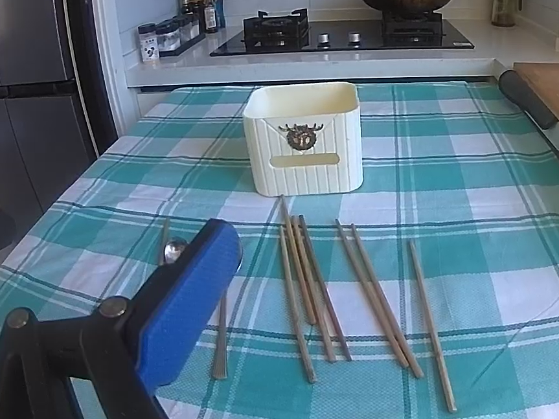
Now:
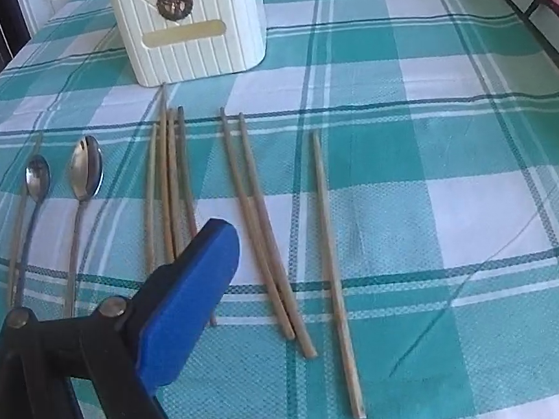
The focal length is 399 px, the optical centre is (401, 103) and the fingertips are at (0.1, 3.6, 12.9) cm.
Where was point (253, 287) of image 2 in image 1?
[377, 337]
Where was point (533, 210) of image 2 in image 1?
out of view
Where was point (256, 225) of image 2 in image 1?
[376, 299]
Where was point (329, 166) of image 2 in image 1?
[423, 263]
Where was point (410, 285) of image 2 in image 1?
[482, 335]
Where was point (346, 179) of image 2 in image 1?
[435, 271]
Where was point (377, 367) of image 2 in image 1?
[463, 382]
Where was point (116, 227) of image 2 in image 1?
[261, 297]
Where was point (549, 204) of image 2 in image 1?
out of view
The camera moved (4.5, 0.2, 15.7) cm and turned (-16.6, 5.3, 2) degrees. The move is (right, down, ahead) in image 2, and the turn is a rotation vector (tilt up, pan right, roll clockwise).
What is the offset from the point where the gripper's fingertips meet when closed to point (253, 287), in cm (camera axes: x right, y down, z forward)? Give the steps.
In image 1: (377, 337)
Lens distortion: too large to triangulate
Estimated depth ≈ 22.4 cm
Right of the camera ≈ -9.5 cm
Down from the camera ≈ 11.8 cm
Offset = (right, down, depth) - fingertips = (-9.5, 11.8, 22.4) - (0.1, 3.6, 12.9) = (-9.6, 8.2, 9.5) cm
Would closing now pinch that exact spot? no
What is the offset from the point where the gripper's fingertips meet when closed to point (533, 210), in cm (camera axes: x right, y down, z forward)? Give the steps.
In image 1: out of view, so can't triangulate
Estimated depth ≈ 27.7 cm
Right of the camera ≈ 9.8 cm
Down from the camera ≈ 7.9 cm
Offset = (right, down, depth) - fingertips = (9.8, 7.9, 27.7) - (0.1, 3.6, 12.9) = (9.7, 4.3, 14.8) cm
Would closing now pinch that exact spot? no
